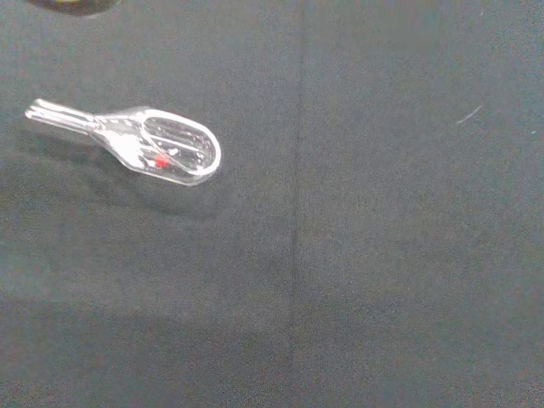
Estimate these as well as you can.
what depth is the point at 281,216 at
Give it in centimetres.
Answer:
roughly 30.7 centimetres
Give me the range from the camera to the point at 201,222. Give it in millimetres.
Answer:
roughly 292 millimetres
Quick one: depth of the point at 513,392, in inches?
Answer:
roughly 11.3 inches
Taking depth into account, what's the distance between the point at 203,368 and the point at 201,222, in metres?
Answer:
roughly 0.080 metres
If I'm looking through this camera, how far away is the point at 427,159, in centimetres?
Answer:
roughly 35.7 centimetres
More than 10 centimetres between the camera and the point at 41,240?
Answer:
yep
